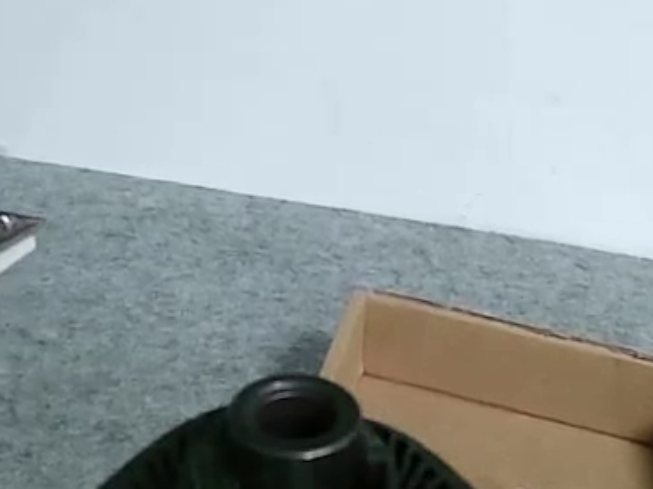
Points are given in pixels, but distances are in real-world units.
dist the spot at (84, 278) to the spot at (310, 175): 14.9 cm
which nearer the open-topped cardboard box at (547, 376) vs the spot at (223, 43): the open-topped cardboard box at (547, 376)
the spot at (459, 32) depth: 42.2 cm
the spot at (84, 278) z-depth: 37.2 cm
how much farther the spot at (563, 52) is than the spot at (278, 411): 31.0 cm
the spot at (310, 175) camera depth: 46.4 cm
